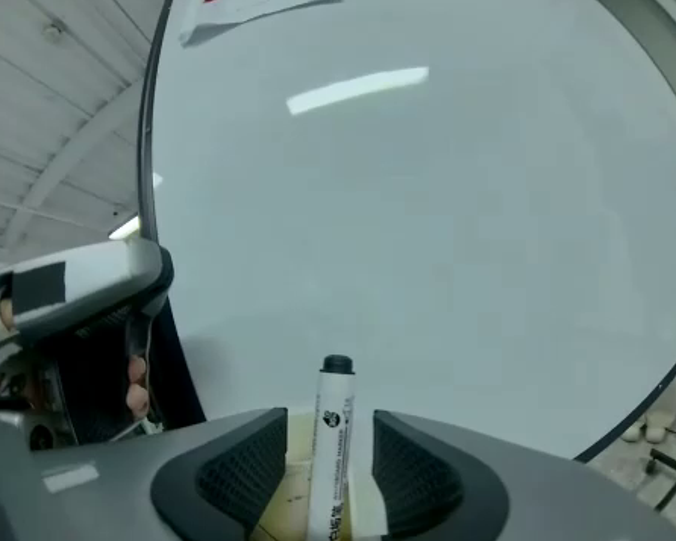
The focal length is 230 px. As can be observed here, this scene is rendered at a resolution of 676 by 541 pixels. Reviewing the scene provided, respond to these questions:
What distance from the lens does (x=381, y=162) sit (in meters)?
0.145

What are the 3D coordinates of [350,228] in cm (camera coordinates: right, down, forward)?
(0.8, -2.6, 14.3)

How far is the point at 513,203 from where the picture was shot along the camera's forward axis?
5.39 inches

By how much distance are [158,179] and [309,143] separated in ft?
0.419

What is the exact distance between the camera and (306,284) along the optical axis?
14.0cm

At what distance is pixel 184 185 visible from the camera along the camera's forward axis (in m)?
0.158

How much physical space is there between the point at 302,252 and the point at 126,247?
98mm

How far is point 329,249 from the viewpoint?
142mm

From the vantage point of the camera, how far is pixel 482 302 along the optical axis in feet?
0.429

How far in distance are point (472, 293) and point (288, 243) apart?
120 millimetres

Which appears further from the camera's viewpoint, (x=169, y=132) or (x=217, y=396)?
(x=169, y=132)

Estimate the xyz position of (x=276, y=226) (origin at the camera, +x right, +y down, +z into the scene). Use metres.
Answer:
(-0.039, -0.029, 0.146)

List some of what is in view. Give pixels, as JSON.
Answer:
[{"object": "upright marker", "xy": [334, 455]}, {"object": "cream holder", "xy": [287, 508]}]

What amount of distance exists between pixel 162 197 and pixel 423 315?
213 mm

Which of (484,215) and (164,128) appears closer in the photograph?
(484,215)

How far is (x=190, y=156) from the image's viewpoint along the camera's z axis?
0.160m

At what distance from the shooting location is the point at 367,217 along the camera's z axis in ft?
0.467
